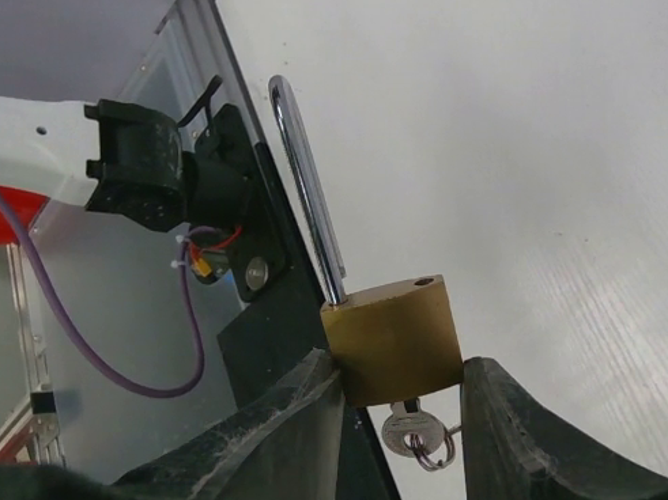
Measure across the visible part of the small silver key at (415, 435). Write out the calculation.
Actual size: about 1.5 cm
Opposite edges: (392, 414), (433, 451)
Size in the image = sqrt((433 - 392)^2 + (451 - 414)^2) = 55 px
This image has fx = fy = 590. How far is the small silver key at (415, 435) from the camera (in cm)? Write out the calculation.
Depth = focal length * actual size / size in the image = 590 * 1.5 / 55 = 16.1 cm
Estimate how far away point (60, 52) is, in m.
0.67
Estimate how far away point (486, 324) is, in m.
0.39
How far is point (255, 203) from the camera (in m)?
0.54
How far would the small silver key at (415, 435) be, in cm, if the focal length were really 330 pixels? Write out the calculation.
Depth = focal length * actual size / size in the image = 330 * 1.5 / 55 = 9.0 cm
